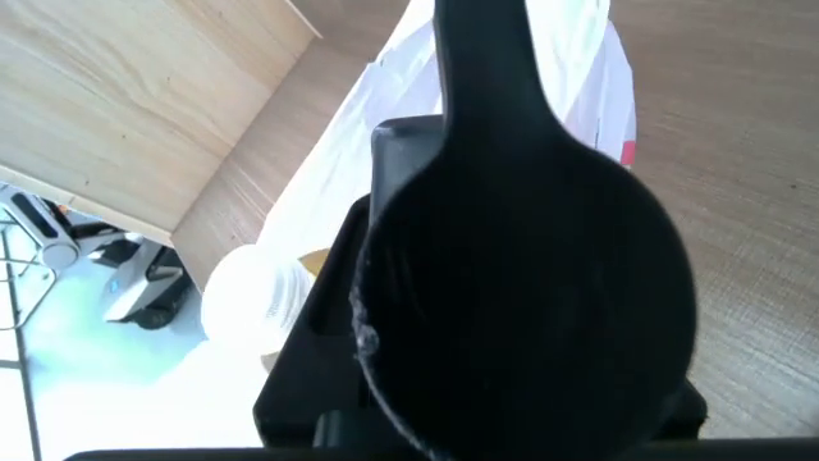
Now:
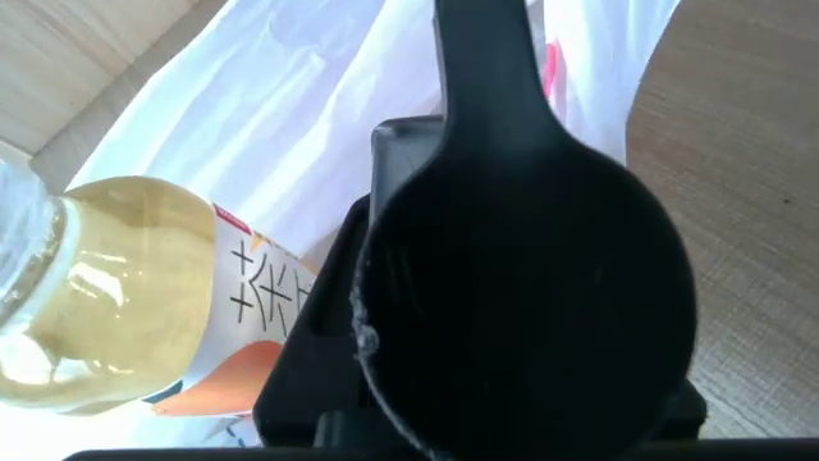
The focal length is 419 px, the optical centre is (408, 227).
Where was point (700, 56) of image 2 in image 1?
[705, 75]
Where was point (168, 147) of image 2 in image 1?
[309, 219]
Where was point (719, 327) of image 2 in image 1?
[750, 294]
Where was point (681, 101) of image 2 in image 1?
[694, 116]
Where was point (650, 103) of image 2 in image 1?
[668, 120]
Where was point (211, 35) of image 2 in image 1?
[328, 135]
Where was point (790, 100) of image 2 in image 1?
[786, 102]
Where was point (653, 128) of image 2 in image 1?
[673, 141]
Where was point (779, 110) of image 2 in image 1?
[778, 112]
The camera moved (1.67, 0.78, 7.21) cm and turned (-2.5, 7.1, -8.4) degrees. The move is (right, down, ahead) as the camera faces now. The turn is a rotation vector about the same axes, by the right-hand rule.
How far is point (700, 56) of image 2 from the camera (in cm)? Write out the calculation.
In image 1: (705, 75)
Lens distortion: small
Without the rotation = (705, 75) rotated by (2.5, -7.1, 8.4) degrees = (655, 106)
Disparity in y = 106 − 56 = 50 px
Pixels from centre = 106 − 227 = -121 px
Depth = (focal length × move down − pixels from centre × move ahead) / disparity = (419 × 0.78 − (-121) × 7.21) / 50 = (326.82 − (-872.41)) / 50 = 1199.23 / 50 = 24.0 cm
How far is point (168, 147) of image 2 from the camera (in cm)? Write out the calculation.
In image 1: (309, 219)
Lens distortion: small
Without the rotation = (309, 219) rotated by (2.5, -7.1, 8.4) degrees = (256, 181)
Disparity in x = 256 − 168 = 88 px
Pixels from centre = 256 − 408 = -152 px
Depth = (focal length × move right − pixels from centre × move ahead) / disparity = (419 × 1.67 − (-152) × 7.21) / 88 = (699.73 − (-1095.92)) / 88 = 1795.65 / 88 = 20.4 cm
